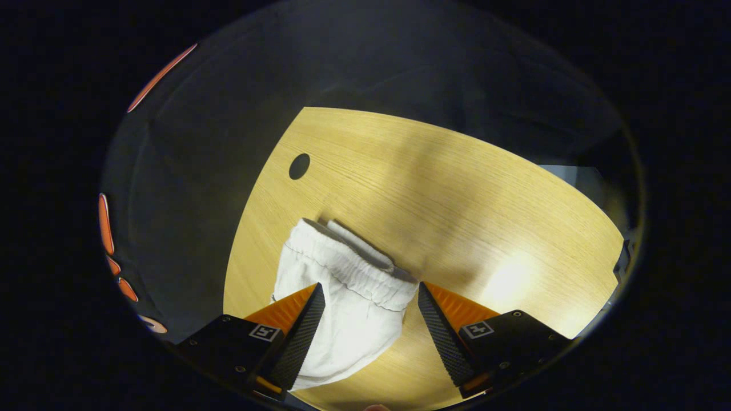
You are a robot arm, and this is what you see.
camera proximity the point at (421,140) vs the point at (273,189): The point at (421,140)
nearer of the point at (291,310) and the point at (424,244): The point at (291,310)
camera proximity the point at (476,146) vs the point at (441,304): The point at (441,304)
true distance the point at (441,304) to the point at (291,310): 9.7 centimetres
the point at (273,189) distance from the point at (476,146): 36.9 centimetres
the point at (397,166) camera depth: 22.7 centimetres
